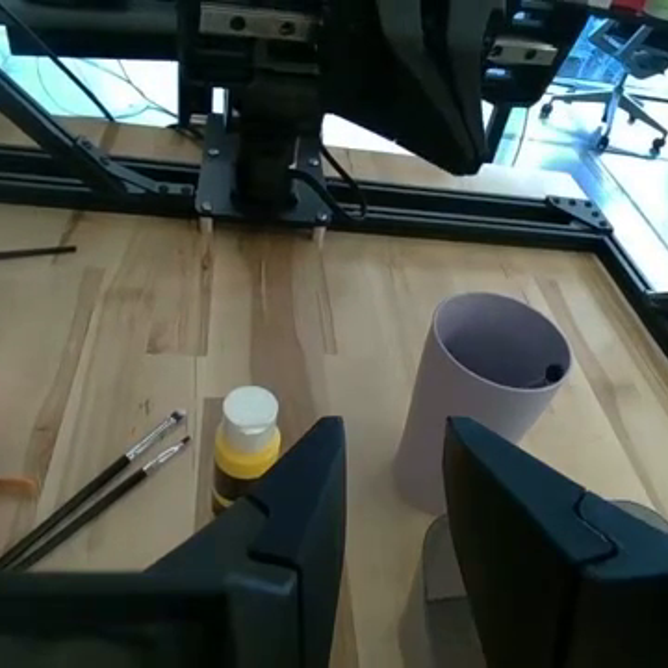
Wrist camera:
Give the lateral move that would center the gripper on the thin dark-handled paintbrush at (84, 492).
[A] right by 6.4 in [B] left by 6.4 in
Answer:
B
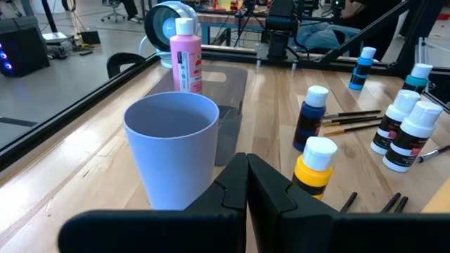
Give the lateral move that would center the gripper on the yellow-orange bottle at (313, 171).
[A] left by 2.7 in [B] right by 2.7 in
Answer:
B
